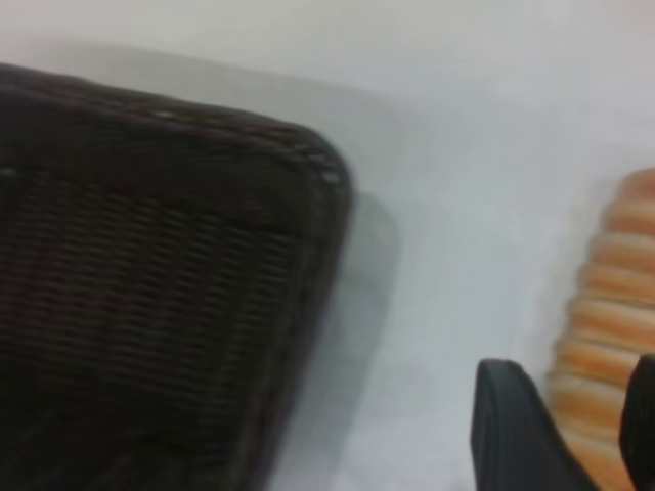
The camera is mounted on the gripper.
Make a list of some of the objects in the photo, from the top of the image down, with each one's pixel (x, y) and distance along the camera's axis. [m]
- black plastic basket: [167, 266]; 0.356 m
- orange ridged bread: [611, 321]; 0.264 m

